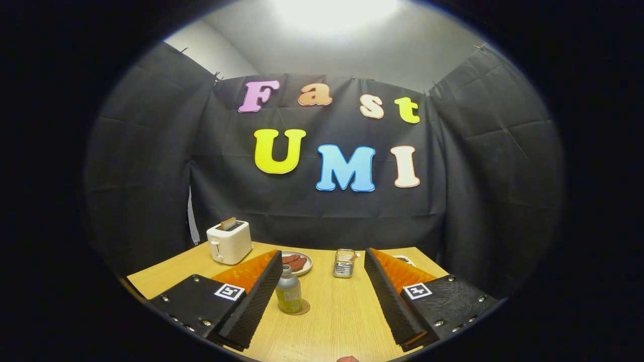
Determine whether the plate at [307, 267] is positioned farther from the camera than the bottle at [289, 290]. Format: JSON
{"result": true}
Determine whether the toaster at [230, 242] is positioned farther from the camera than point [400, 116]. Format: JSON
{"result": false}
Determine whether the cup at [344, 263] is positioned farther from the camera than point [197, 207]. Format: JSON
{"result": false}
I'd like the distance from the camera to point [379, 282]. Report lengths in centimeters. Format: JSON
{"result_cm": 9.4}
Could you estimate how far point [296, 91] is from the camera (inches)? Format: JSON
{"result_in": 38.4}
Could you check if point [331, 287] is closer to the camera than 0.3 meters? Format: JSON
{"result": false}
